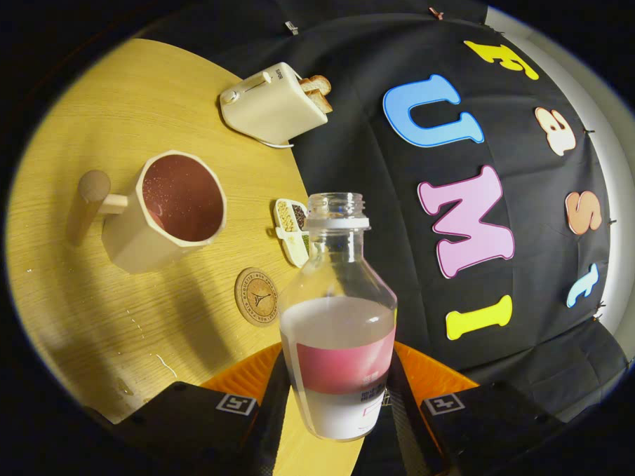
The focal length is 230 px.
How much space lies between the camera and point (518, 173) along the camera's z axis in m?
0.530

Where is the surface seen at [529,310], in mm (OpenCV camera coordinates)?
(824, 319, 568)

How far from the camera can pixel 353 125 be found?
2.228 feet

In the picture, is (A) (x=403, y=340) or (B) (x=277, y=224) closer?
(B) (x=277, y=224)

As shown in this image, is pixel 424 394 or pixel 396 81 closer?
pixel 424 394

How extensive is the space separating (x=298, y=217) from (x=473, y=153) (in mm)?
611

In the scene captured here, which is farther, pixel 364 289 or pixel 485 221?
pixel 485 221

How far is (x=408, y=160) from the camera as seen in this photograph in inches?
25.47

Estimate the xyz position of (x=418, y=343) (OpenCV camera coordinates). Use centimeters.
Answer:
(37.4, 45.8, 72.4)

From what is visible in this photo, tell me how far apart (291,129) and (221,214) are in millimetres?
435

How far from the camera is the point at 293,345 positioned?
9.5 centimetres

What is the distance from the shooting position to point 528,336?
0.571 m

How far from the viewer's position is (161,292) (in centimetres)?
17.8

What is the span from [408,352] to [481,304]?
767 millimetres

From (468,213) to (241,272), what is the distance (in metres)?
0.676

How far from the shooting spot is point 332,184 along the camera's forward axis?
73.2 cm

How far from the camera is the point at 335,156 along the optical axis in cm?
71.5

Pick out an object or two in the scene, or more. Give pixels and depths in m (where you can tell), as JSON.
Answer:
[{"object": "desk", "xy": [99, 317]}, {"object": "uncapped bottle", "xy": [339, 338], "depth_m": 0.086}, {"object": "toaster", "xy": [274, 103], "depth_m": 0.358}, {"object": "cup", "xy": [169, 212], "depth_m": 0.173}, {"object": "coaster", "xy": [256, 296], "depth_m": 0.281}]
